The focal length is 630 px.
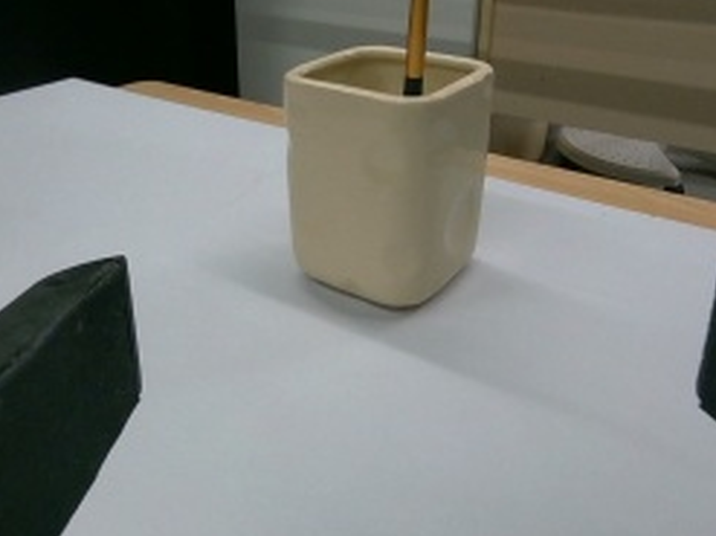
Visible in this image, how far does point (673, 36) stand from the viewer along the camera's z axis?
4.051 feet

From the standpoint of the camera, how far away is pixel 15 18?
1362 mm

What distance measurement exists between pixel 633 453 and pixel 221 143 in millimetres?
394

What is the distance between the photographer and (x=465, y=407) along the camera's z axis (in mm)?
252

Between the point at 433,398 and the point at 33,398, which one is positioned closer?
the point at 33,398

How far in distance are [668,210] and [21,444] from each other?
467 mm

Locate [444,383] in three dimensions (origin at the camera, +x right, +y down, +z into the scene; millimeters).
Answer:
(36, 48, 263)

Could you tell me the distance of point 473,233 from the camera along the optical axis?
1.067ft

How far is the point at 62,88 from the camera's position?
657 mm

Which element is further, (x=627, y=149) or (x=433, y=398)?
(x=627, y=149)

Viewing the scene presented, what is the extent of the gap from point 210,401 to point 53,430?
0.617 feet

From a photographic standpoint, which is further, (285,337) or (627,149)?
(627,149)

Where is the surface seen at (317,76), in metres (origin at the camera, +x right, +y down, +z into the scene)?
(-0.019, -0.092, 0.300)

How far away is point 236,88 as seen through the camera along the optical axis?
1.604 meters

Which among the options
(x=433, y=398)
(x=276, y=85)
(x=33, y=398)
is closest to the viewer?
(x=33, y=398)

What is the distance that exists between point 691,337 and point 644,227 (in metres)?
0.112

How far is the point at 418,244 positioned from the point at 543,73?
4.213ft

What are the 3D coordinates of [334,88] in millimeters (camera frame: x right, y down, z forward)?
(-10, -75, 262)

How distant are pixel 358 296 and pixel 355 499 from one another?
119 millimetres

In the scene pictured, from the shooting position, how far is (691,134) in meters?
1.306

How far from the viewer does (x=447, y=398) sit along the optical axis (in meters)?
0.257

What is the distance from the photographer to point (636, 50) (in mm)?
1287

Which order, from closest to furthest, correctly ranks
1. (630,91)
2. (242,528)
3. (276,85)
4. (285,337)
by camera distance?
(242,528)
(285,337)
(630,91)
(276,85)
